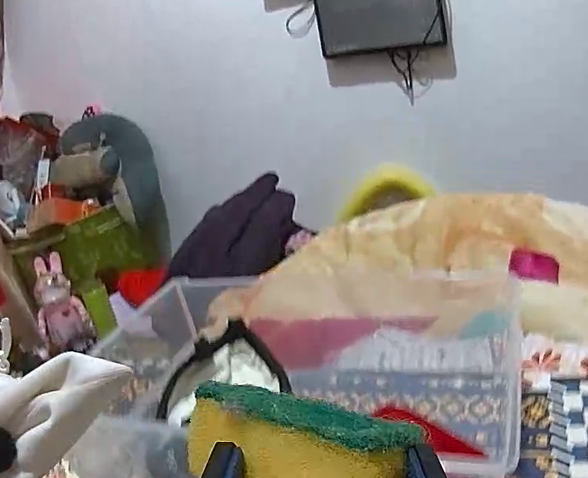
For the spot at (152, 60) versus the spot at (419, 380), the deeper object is the spot at (152, 60).
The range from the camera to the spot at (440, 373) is 12.2 inches.
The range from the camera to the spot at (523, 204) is 30.9 inches.
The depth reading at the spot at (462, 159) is 59.1 inches.
